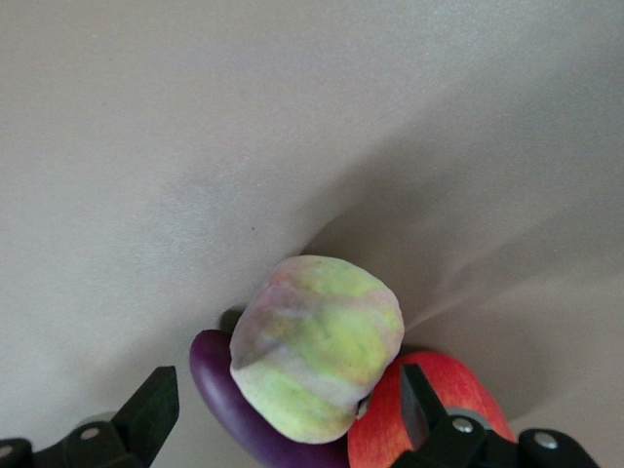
Who is nearer to the camera, the spot at (157, 31) or the spot at (97, 199)?
spot at (157, 31)

Going by depth from the camera, is the spot at (69, 224) the nearer one relative to the spot at (365, 173)?
No

Estimate the distance that separates the spot at (365, 173) and the spot at (157, 31). Answer in mm. No need to be exact. Number only.
111

What's the range from the camera to the spot at (345, 69)? Answer in mm. No need to be exact. Number only.
158

